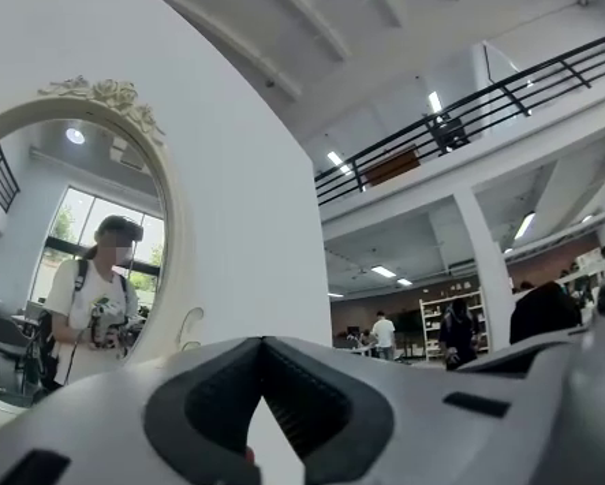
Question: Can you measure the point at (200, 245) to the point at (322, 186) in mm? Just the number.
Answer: 3488

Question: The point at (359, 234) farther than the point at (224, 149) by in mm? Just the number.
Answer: 2576

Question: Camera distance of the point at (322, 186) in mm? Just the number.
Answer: 3684

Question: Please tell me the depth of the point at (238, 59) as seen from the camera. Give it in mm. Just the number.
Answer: 3061

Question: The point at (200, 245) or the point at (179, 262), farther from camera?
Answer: point at (200, 245)

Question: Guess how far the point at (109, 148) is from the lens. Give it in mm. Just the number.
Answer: 289

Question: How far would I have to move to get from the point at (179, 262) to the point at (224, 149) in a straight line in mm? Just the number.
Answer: 391

